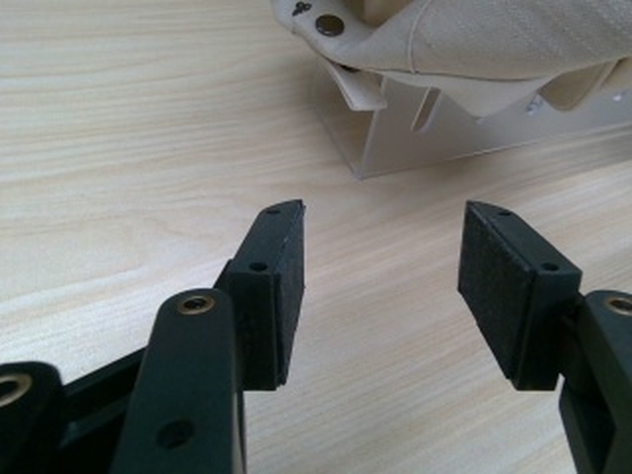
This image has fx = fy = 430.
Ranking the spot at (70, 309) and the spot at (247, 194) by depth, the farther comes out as the spot at (247, 194).
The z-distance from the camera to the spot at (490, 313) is nine centimetres.
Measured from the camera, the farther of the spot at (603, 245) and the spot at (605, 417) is the spot at (603, 245).
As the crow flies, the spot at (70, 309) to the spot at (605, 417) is seventeen centimetres.
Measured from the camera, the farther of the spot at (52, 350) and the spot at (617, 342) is the spot at (52, 350).
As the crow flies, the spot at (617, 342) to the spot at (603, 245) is nineteen centimetres.
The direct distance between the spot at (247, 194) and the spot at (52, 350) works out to ten centimetres.
